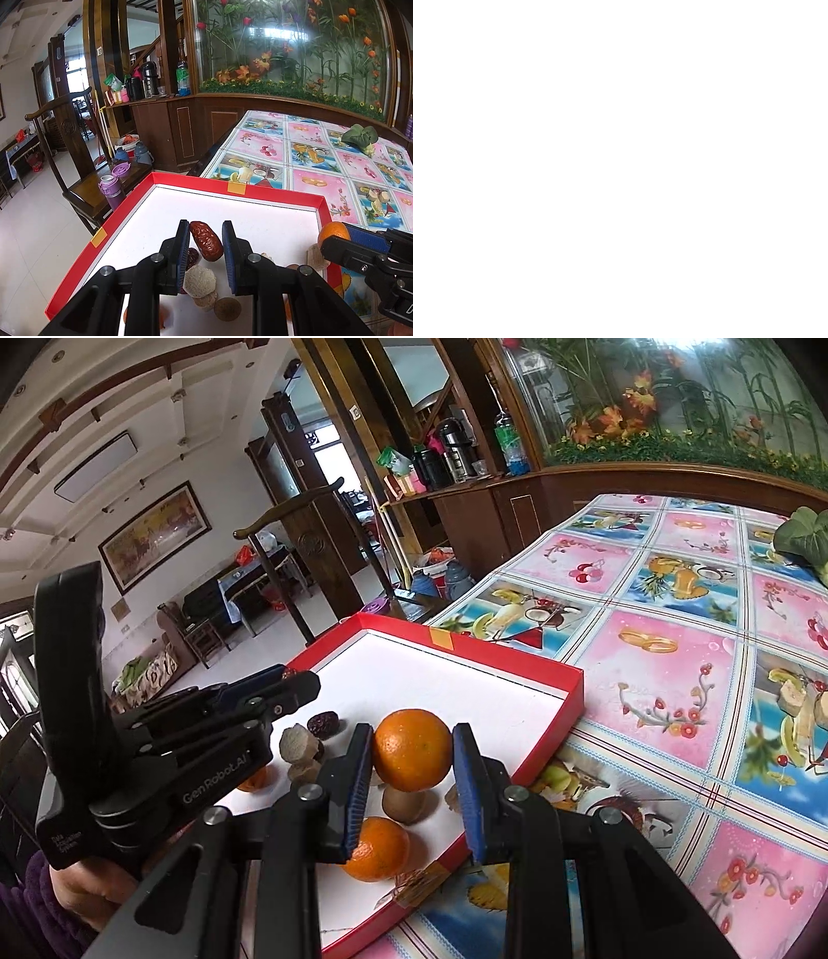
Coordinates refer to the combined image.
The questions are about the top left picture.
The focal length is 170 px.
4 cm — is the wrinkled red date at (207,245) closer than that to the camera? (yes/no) No.
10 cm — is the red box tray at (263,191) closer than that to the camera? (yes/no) No.
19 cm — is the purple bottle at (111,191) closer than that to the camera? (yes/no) No.
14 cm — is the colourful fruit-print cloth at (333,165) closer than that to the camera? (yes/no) No.
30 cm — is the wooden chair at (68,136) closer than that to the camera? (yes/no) No.
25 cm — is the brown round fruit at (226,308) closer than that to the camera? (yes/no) Yes.
